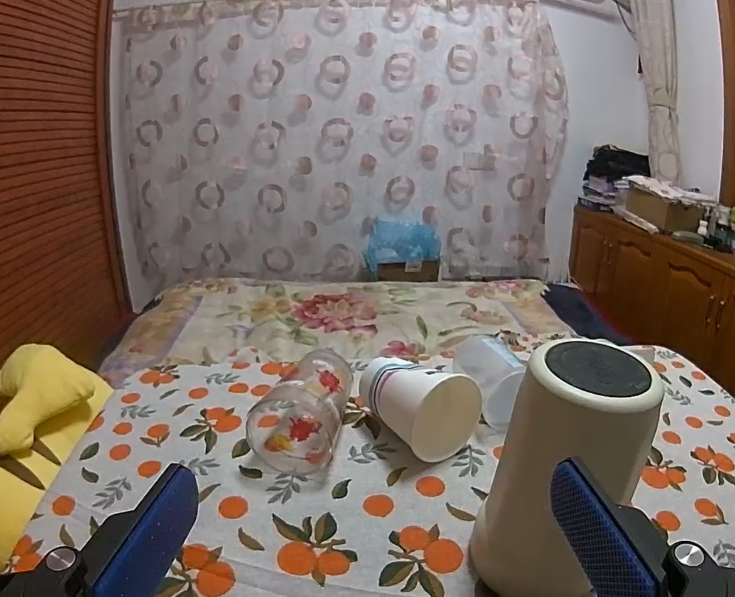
Q: Give the pixel coordinates of a yellow plush toy. Write "None" for anything that's not in the picture.
A: (15, 448)
Q: Find a cream cup and give the pixel. Write "None" for anything that's not in the picture.
A: (550, 438)
